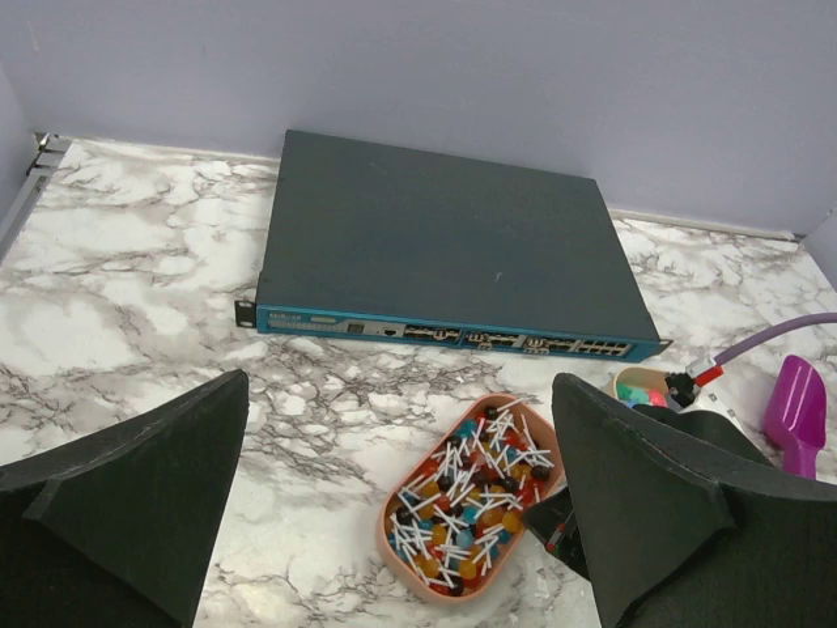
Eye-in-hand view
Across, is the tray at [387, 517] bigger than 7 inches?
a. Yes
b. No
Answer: b.
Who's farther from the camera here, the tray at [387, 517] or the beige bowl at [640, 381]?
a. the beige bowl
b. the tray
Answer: a.
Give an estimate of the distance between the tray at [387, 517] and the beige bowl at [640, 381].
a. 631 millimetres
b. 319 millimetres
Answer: b.
